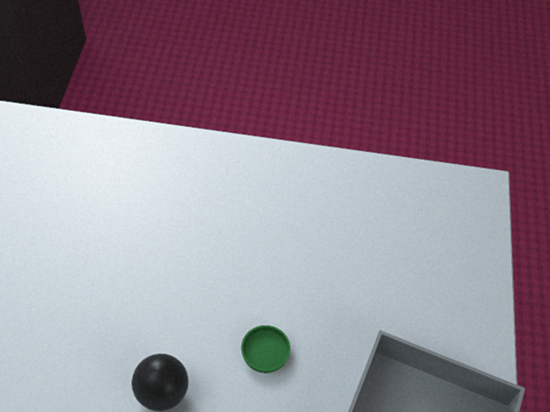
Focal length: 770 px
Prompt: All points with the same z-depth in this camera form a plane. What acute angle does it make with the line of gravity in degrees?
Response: Around 56 deg

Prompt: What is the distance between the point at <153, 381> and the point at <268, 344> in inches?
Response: Around 6 inches

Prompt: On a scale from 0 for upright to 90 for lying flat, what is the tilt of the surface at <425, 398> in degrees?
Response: Around 90 deg

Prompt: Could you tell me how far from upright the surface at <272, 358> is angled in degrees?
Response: Around 90 deg

